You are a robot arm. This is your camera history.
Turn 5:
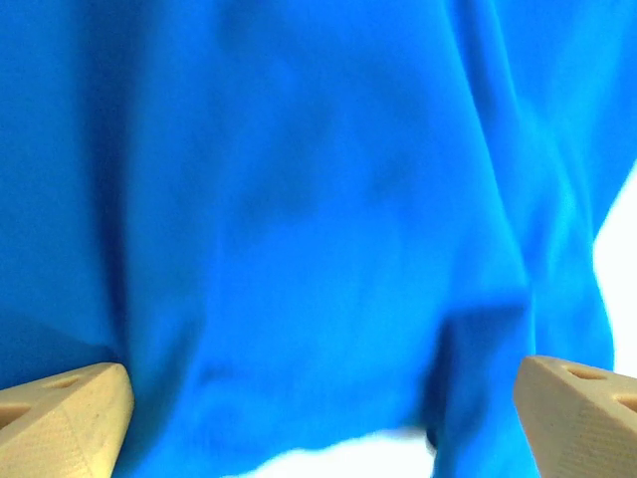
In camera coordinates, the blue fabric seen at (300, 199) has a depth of four inches.
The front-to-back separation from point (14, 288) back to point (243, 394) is one inch.
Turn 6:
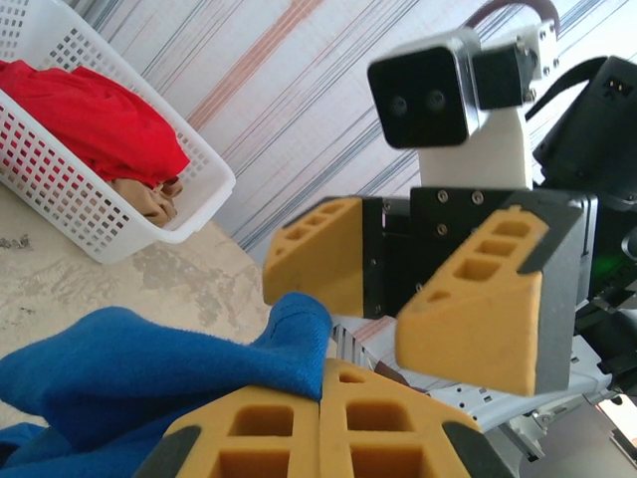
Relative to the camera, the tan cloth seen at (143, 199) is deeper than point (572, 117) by ten inches.
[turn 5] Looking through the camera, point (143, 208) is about four inches away.
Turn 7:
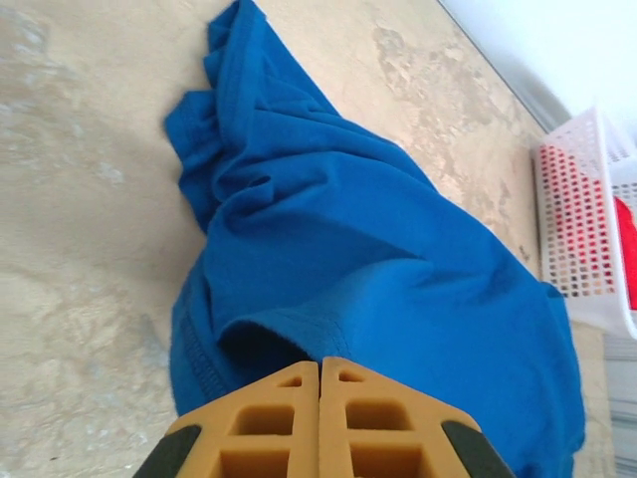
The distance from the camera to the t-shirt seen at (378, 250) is eleven inches.
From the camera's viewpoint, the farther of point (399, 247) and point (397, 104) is point (397, 104).
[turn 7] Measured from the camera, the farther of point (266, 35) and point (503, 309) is point (503, 309).
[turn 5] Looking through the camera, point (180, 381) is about four inches away.
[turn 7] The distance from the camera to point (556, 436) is fifteen inches.
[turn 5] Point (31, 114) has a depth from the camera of three inches.
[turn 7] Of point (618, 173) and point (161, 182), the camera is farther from point (618, 173).
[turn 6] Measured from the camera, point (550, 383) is four inches away.
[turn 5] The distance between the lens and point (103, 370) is three inches.
